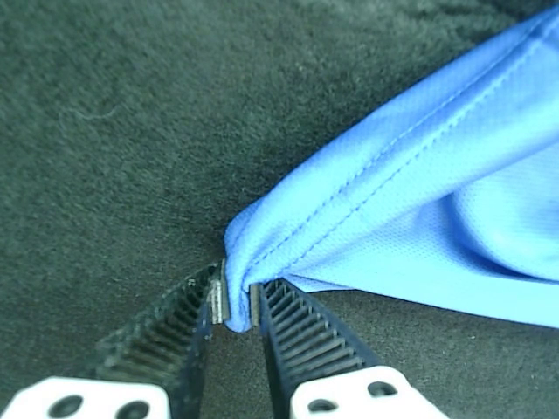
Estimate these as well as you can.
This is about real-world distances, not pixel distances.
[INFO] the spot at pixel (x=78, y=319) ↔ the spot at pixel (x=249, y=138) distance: 10.6 cm
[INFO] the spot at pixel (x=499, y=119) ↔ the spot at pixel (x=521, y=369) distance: 13.0 cm
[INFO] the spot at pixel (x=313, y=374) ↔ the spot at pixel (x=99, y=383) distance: 4.1 cm
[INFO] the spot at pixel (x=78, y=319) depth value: 16.8 cm
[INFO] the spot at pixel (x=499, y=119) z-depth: 12.0 cm
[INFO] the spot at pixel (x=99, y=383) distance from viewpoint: 7.3 cm
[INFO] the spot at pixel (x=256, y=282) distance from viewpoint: 12.6 cm
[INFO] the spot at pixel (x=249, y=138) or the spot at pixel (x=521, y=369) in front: The spot at pixel (x=249, y=138)
